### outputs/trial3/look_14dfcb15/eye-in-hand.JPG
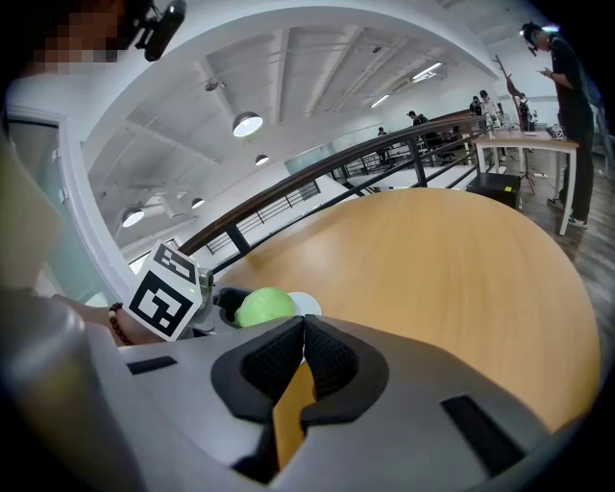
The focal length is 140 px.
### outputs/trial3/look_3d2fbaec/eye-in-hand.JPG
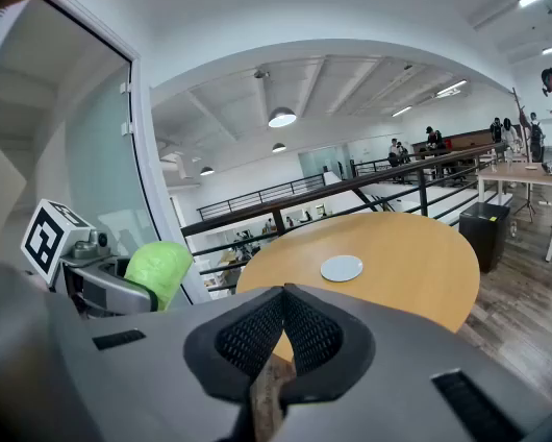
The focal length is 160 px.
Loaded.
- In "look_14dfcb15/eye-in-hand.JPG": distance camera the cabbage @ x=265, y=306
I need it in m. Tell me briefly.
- I'd say 0.18 metres.
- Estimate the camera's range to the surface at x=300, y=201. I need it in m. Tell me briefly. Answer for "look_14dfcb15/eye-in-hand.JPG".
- About 5.62 metres from the camera.
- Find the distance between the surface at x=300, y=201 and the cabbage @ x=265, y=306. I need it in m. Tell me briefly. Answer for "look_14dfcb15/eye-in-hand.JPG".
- Around 5.72 metres, point to point.
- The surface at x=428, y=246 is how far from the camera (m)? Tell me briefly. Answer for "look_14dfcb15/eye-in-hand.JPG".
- The surface at x=428, y=246 sits about 0.22 metres away.
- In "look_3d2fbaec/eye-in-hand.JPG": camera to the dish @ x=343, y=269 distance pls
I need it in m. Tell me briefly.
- That's 0.53 metres.
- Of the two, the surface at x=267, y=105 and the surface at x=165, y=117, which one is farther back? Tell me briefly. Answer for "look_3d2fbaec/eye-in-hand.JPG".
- The surface at x=267, y=105 is more distant.
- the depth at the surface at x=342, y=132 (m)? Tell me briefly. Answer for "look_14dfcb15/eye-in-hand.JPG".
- Roughly 5.50 metres from the viewpoint.
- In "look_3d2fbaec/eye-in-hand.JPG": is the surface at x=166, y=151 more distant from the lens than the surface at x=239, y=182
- no
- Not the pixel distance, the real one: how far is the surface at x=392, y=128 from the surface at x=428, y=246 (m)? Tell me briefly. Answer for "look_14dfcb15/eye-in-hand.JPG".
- That's roughly 8.43 metres.
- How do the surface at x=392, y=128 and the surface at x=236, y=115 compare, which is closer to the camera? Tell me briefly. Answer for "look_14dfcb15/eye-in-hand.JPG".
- The closer one is the surface at x=236, y=115.
